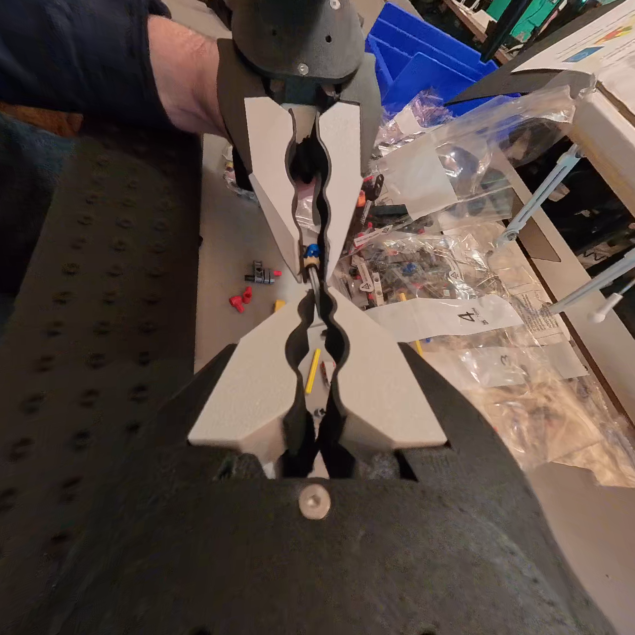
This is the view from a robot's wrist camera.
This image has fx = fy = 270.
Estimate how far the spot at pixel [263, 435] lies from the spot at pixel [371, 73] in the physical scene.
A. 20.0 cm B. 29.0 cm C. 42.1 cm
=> A
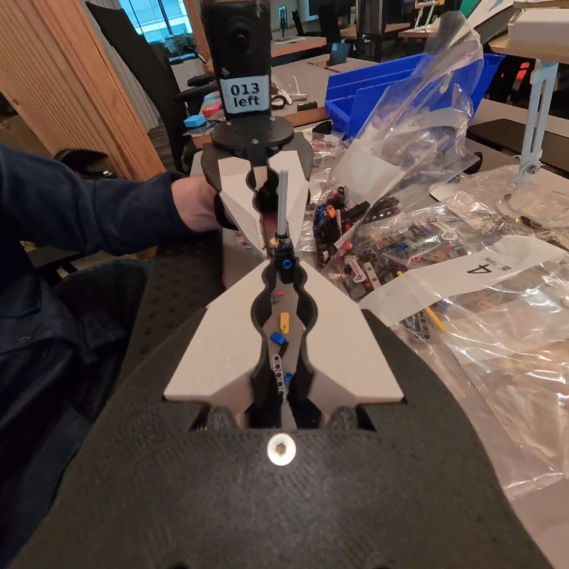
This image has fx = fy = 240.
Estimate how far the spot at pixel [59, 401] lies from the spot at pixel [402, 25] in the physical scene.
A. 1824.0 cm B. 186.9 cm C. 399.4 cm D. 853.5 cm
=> C
